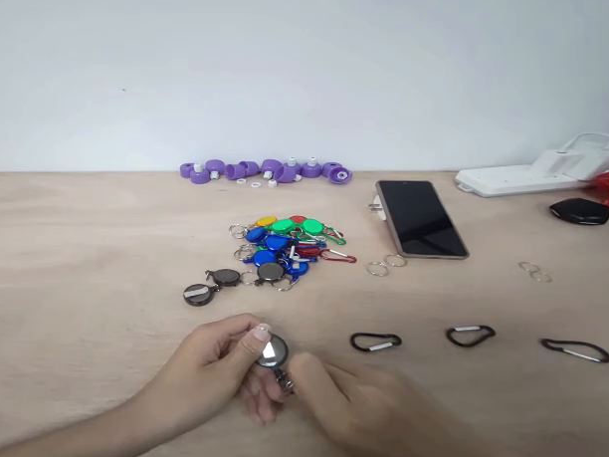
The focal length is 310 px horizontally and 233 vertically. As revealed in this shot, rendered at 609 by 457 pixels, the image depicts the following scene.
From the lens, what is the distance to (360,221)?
0.496 m

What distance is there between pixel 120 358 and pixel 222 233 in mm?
233

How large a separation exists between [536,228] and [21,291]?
2.266ft

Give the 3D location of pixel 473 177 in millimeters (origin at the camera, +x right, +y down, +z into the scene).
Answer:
(267, -115, 604)

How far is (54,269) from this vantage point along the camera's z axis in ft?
1.100

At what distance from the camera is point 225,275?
0.355m

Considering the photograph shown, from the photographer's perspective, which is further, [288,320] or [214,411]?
[288,320]

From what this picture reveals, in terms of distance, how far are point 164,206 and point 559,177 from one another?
0.660m

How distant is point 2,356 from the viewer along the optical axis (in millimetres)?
246

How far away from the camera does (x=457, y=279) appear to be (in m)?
0.424

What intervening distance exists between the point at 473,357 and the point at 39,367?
0.400 meters

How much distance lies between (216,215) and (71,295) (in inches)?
9.67

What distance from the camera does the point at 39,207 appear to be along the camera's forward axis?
1.426 feet

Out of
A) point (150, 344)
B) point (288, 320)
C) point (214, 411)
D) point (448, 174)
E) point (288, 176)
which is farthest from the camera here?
point (448, 174)

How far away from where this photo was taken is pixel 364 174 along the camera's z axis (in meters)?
0.647

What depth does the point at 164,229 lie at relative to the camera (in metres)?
0.425

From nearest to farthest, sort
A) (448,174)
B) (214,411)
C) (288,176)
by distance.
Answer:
(214,411), (288,176), (448,174)

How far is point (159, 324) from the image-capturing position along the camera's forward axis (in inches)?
12.03

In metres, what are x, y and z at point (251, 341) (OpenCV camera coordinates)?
(-0.043, 0.117, 0.251)

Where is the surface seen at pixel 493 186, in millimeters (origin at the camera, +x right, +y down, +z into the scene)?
(289, -94, 594)

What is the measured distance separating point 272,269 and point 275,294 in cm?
3.7

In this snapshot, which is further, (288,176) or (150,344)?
(288,176)
